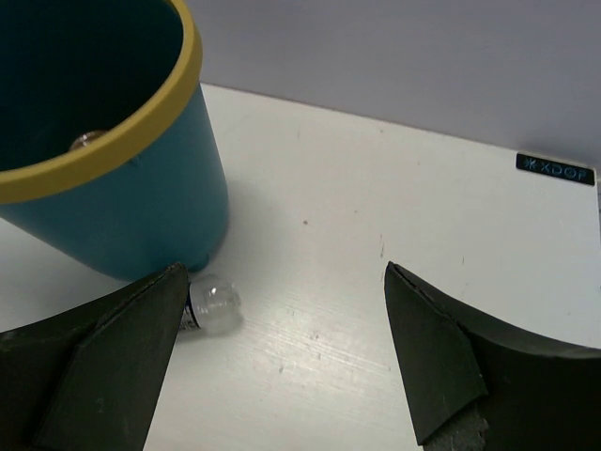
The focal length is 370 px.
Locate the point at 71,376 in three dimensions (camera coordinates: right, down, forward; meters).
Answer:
(-0.048, 0.030, 0.076)

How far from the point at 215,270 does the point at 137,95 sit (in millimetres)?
238

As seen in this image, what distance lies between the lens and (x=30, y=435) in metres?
0.07

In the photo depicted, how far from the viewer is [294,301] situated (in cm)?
46.4

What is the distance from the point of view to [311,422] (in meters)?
0.40

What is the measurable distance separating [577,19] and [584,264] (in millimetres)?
293

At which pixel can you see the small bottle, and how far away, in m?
(211, 303), 0.415 m

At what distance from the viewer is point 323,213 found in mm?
523

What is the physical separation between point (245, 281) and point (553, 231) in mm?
423

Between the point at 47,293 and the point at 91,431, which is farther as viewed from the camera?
the point at 47,293

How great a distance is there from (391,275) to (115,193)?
23.0 centimetres

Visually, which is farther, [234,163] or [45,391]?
[234,163]

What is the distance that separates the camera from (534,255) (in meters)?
0.48

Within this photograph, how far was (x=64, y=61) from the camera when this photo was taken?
390 mm

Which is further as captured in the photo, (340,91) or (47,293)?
(340,91)

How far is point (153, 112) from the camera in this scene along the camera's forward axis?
251 millimetres

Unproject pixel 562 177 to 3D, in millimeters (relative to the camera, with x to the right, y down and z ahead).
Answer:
(389, -80, 540)

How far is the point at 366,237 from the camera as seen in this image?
0.50 meters
